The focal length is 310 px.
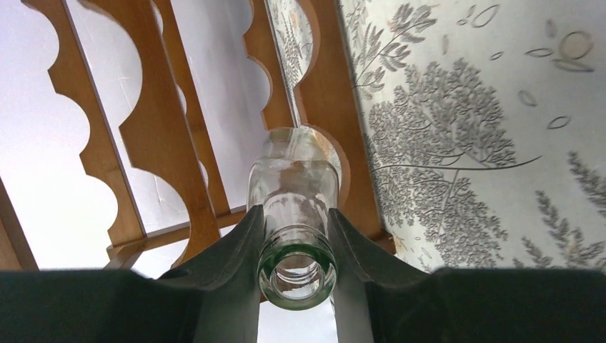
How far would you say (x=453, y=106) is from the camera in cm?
13.1

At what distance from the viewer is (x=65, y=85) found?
34.1 cm

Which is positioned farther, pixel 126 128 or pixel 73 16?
pixel 73 16

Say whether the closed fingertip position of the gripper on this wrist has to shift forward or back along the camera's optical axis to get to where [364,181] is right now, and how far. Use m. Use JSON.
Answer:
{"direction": "forward", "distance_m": 0.070}

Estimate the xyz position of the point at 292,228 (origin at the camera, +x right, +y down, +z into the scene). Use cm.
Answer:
(-0.5, 2.3, 13.2)

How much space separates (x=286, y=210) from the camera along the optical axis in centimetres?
14.7

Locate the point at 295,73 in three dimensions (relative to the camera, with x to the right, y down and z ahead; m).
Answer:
(-0.011, -0.117, 0.355)

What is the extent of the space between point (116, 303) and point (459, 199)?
143mm

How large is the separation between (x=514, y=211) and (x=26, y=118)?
1.747 ft

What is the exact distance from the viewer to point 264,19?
386 mm

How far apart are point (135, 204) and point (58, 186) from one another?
0.131 metres

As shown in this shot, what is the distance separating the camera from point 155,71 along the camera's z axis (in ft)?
0.584

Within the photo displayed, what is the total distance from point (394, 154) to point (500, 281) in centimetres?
16.1

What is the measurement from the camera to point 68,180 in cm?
41.5

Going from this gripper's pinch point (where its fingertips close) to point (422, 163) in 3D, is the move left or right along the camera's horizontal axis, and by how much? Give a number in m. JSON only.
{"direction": "right", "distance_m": 0.065}

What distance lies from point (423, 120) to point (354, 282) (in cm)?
10.3

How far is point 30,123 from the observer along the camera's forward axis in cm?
39.9

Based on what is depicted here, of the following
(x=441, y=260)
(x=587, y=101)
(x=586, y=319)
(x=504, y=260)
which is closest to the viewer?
(x=586, y=319)

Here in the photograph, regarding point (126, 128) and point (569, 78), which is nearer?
point (569, 78)

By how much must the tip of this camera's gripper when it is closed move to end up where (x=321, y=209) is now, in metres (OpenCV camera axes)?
(0.011, -0.001, 0.005)

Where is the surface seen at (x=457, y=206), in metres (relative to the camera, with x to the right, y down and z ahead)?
(0.073, 0.015, 0.146)

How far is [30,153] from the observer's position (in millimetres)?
401

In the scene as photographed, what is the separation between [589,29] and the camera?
78 millimetres

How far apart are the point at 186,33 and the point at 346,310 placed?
447mm

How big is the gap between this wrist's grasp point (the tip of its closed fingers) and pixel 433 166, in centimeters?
7.2

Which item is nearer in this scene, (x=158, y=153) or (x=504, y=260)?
(x=504, y=260)

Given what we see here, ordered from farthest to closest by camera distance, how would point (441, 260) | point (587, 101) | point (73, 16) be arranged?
point (73, 16) > point (441, 260) > point (587, 101)
